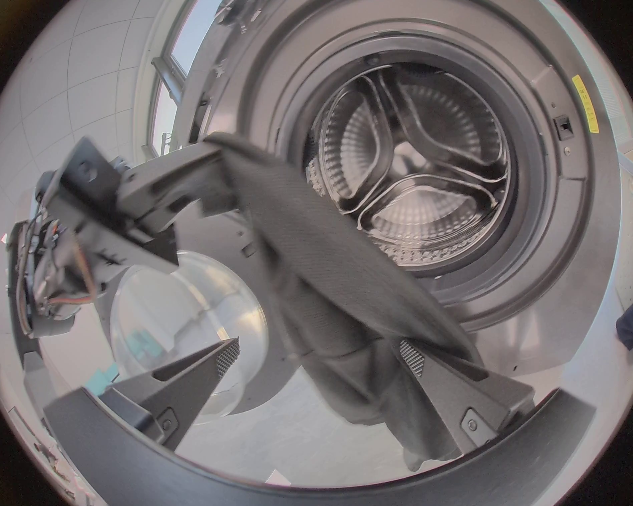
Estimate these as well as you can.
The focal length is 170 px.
Which one is farther, camera-wise: point (261, 121) or point (211, 232)?
point (211, 232)

Distance of point (431, 176) from the lens, in inches? Just the number.
13.7

Given 2 in, is point (164, 251) nearer the camera than that? True or false?
false

Looking at this photo, what's the depth of point (457, 218), in inches? Just the number.
14.4

How far does point (227, 151) lie from the point of view of this shot, in inches? Just the number.
3.1

what is distance of point (352, 172) to the camera
(Unit: inches) Just the number.
18.4

Distance from point (261, 121) to point (164, 251), in inches? Just the number.
7.9

Point (227, 151) from point (431, 176), distance, in inches? Just the number.
17.4

